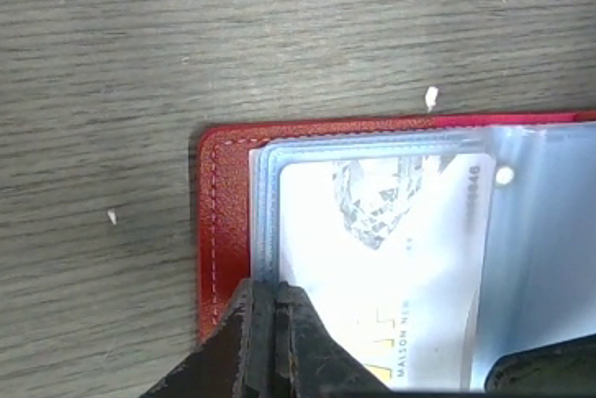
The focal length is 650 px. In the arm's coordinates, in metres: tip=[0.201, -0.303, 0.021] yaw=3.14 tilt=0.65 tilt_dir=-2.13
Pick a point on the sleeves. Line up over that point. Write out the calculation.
Sleeves: pixel (590, 212)
Going straight down, the gripper lands at: (259, 286)
Offset right in the image ≈ 0.098 m
Offset up in the image ≈ 0.010 m
Image right, in the arm's axes = (cos(yaw), sin(yaw)) = (cos(3.14), sin(3.14)) = (-1.000, 0.002)
Image up, in the arm's axes = (-sin(yaw), cos(yaw)) = (-0.002, -1.000)
Move = offset right × image right + offset up × image up = 0.098 × (-1.000, 0.002) + 0.010 × (-0.002, -1.000) = (-0.098, -0.010) m
Target = tip + move = (0.201, -0.303) + (-0.098, -0.010) = (0.103, -0.313) m
Distance to move = √((-0.098)² + (-0.010)²) = 0.099 m
Already lined up (within 0.02 m)? 0.099 ≥ 0.02, so no
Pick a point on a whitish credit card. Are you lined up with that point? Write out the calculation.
Whitish credit card: pixel (391, 261)
Going straight down, the gripper lands at: (259, 286)
Offset right in the image ≈ 0.033 m
Offset up in the image ≈ 0.004 m
Image right, in the arm's axes = (cos(yaw), sin(yaw)) = (cos(3.14), sin(3.14)) = (-1.000, 0.002)
Image up, in the arm's axes = (-sin(yaw), cos(yaw)) = (-0.002, -1.000)
Move = offset right × image right + offset up × image up = 0.033 × (-1.000, 0.002) + 0.004 × (-0.002, -1.000) = (-0.033, -0.004) m
Target = tip + move = (0.201, -0.303) + (-0.033, -0.004) = (0.168, -0.307) m
Distance to move = √((-0.033)² + (-0.004)²) = 0.033 m
Lined up (within 0.02 m)? 0.033 ≥ 0.02, so no
